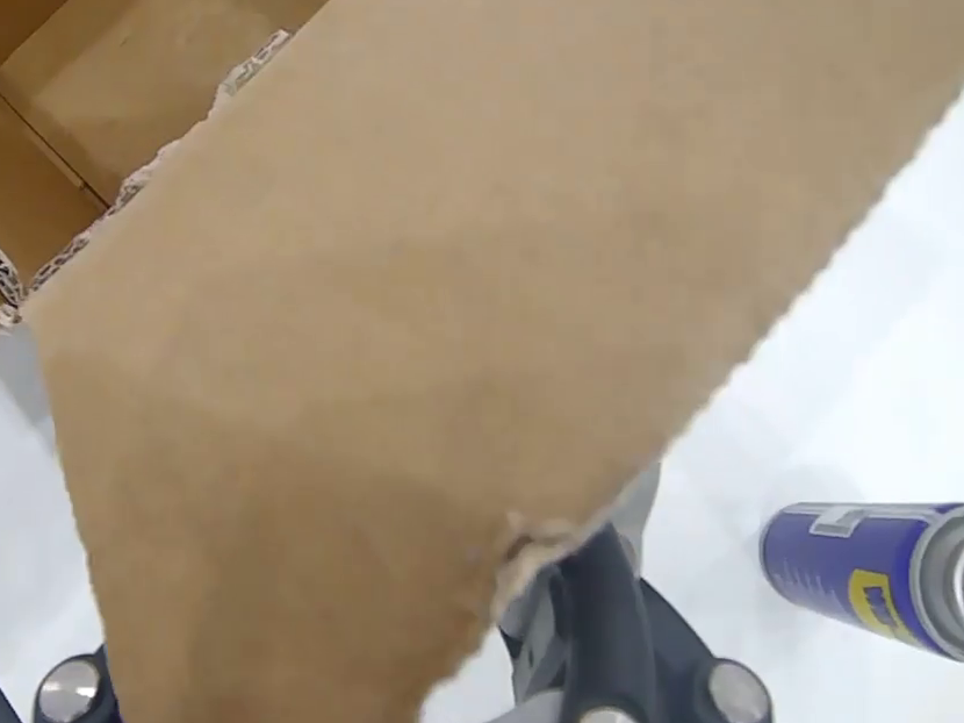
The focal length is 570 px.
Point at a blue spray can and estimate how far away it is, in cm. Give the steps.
Pixel: (911, 581)
Edges: (903, 643), (936, 503)
Size in pixels = sqrt((936 - 903)**2 + (643 - 503)**2) = 144 px
Real size ~ 4.1 cm
Depth = focal length * real size / size in pixels = 570 * 4.1 / 144 = 16.2 cm
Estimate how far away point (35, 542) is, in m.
0.279
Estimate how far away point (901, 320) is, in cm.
24.5
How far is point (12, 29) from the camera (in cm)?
33.0
